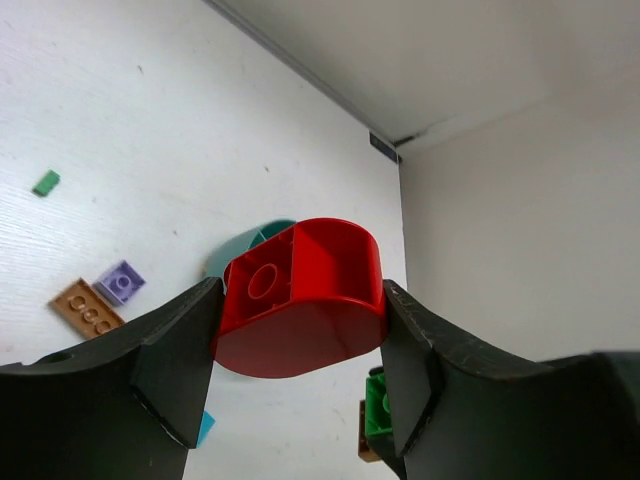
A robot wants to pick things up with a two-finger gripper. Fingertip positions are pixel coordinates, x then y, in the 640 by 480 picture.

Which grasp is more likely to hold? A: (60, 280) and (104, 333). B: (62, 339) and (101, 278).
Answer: A

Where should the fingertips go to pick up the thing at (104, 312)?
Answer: [[72, 267], [125, 321]]

